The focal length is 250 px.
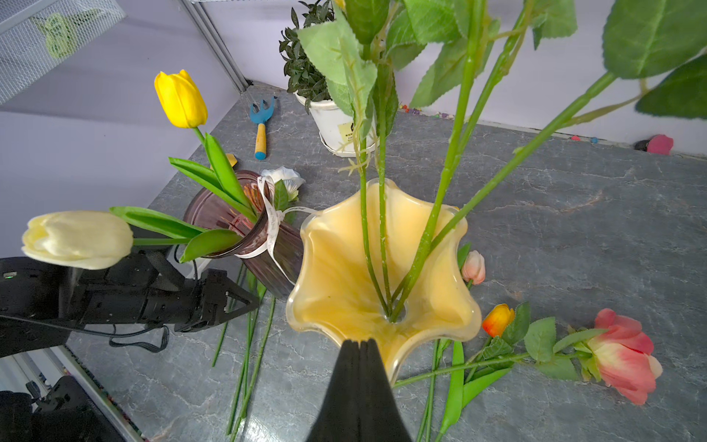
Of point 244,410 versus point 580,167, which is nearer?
point 244,410

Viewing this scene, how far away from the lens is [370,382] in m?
0.071

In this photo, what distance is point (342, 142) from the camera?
0.515 metres

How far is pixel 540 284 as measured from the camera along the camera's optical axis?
1.185ft

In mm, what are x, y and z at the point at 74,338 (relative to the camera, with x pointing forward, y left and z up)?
(478, 543, -223)

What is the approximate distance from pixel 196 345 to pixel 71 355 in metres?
0.264

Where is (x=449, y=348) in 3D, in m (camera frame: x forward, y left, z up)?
(0.347, -0.132, -0.175)

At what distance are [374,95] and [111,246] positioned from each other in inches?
7.53

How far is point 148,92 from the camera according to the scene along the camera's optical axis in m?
0.598

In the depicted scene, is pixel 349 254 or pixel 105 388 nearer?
pixel 349 254

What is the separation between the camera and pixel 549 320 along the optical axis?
0.299m

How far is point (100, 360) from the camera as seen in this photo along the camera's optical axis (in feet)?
1.462

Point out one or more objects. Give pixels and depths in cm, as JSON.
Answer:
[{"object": "orange tulip", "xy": [498, 320], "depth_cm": 32.2}, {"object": "pink rose", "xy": [623, 356], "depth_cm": 27.1}, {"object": "yellow vase", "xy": [337, 276], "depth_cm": 23.5}]

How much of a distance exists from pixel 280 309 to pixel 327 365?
4.60 inches

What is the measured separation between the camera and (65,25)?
1.255ft

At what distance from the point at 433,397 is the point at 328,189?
371 mm

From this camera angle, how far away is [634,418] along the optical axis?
0.281 m

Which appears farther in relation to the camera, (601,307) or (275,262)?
(601,307)
